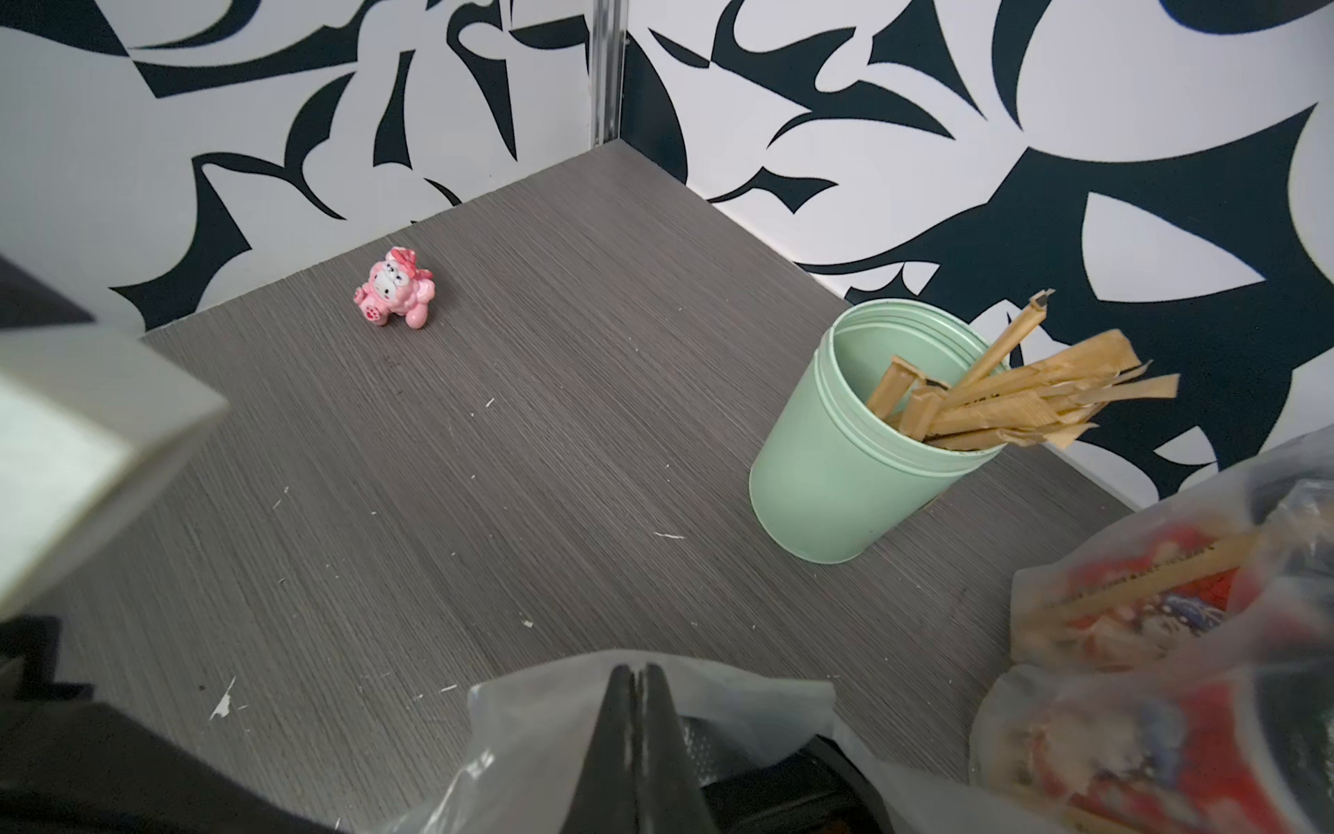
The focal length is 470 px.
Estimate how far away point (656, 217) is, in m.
0.564
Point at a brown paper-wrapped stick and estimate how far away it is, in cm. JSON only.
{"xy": [1021, 409], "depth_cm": 18.1}
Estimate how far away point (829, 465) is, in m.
0.274
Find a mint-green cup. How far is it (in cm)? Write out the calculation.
Position in the image: (841, 476)
Edge pixels: (815, 352), (924, 504)
Size in pixels = sqrt((924 - 815)^2 + (504 - 352)^2) = 187 px
Real size ≈ 10.1 cm
Distance from the camera = focal length * real size / size in pixels = 470 * 10.1 / 187 = 25.4 cm
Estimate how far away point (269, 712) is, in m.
0.276
